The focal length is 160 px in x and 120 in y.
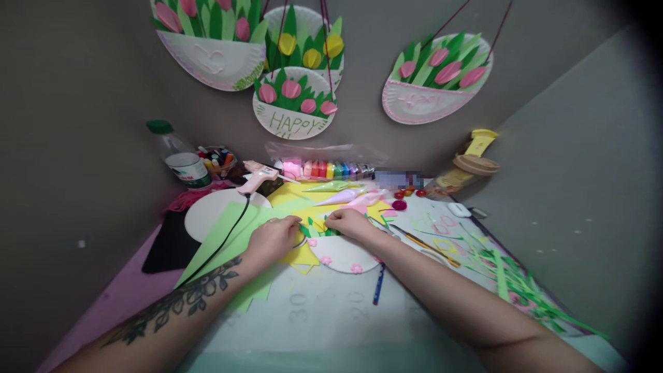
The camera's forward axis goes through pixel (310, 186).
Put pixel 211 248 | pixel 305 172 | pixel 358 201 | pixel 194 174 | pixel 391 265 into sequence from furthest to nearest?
pixel 305 172 → pixel 358 201 → pixel 194 174 → pixel 211 248 → pixel 391 265

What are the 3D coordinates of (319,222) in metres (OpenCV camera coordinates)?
(0.020, 0.109, 0.372)

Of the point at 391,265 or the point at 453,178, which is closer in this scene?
the point at 391,265

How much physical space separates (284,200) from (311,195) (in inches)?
2.96

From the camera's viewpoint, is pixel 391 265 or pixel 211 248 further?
pixel 211 248

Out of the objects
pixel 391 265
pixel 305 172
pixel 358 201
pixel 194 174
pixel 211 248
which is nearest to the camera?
pixel 391 265

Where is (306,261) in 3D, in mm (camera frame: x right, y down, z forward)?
(-8, 192, 314)

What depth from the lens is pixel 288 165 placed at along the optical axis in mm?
472

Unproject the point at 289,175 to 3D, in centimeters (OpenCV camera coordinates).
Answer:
(-5.8, -4.2, 46.4)

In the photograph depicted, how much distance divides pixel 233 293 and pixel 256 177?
0.27 m

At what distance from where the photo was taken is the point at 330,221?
0.34 metres

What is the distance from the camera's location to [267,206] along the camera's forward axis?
391 millimetres

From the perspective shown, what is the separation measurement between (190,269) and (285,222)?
19.0 centimetres

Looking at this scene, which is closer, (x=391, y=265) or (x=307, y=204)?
(x=391, y=265)

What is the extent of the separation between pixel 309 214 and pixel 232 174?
0.24 metres

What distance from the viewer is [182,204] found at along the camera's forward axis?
35.5 cm

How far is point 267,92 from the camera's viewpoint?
309 mm

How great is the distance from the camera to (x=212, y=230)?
333 millimetres

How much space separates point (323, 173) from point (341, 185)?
0.07 meters

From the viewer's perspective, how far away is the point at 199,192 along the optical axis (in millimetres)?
405

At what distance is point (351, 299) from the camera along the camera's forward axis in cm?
27.7

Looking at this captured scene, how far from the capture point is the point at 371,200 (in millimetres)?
440

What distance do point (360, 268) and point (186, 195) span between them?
434 millimetres
